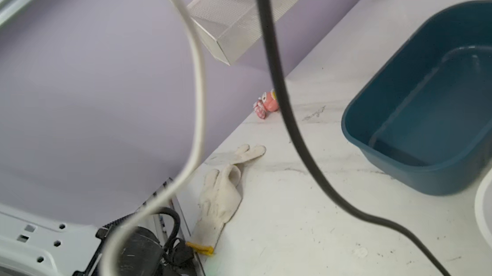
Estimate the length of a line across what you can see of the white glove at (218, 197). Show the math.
Actual span ≈ 19.0 cm
Opposite edges: (196, 244), (244, 144)
Span in pixels = √((244 - 196)² + (244 - 144)²) = 111 px
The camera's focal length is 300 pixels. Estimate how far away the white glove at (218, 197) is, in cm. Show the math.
Distance = focal length × actual span / span in pixels = 300 × 19.0 / 111 = 51.4 cm
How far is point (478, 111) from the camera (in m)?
0.355
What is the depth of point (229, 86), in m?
0.679
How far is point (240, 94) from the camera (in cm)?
70.0
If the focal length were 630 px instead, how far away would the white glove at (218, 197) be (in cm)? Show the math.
Distance = focal length × actual span / span in pixels = 630 × 19.0 / 111 = 107.8 cm
